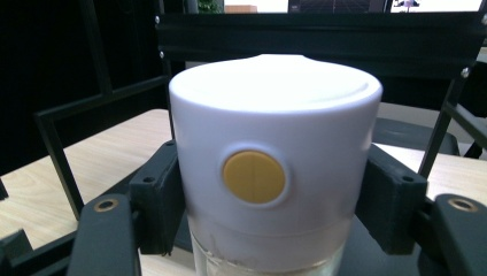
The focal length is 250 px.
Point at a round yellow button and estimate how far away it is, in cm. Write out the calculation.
Pixel: (255, 176)
Endpoints: (223, 176), (284, 176)
Size in the image = 284 - 223 = 61 px
Real size ≈ 1.5 cm
Depth = focal length × real size / size in the image = 250 × 1.5 / 61 = 6.1 cm
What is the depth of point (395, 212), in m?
0.070
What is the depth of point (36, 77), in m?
1.173
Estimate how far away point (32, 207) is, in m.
0.386
